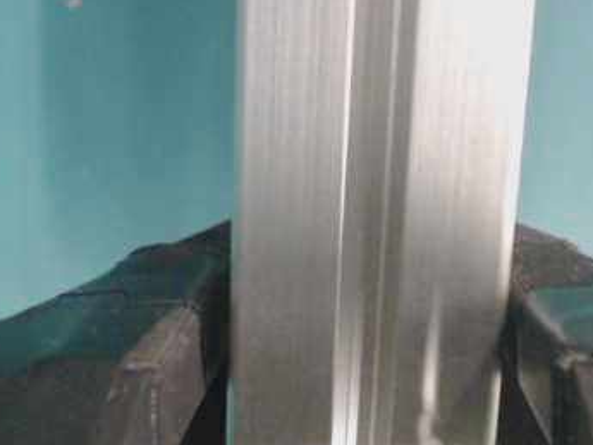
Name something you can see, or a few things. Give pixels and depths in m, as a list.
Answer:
- rail (375,115): 0.118 m

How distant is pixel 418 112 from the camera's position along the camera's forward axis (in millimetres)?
114

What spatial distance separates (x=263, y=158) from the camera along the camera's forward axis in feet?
0.380

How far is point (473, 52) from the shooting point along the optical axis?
0.368 feet

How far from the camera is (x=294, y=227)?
0.385 ft

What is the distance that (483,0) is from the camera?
11.1 cm

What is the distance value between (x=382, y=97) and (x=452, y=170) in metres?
0.011

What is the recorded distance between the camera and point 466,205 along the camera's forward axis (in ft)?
0.380

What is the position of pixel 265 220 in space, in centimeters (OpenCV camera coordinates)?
(-0.3, 0.0, 11.7)

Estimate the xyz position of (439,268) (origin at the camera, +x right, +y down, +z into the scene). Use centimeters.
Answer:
(1.5, 0.5, 11.7)

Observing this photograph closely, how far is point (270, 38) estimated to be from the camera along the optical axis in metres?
0.113

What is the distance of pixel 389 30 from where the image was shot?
115 millimetres
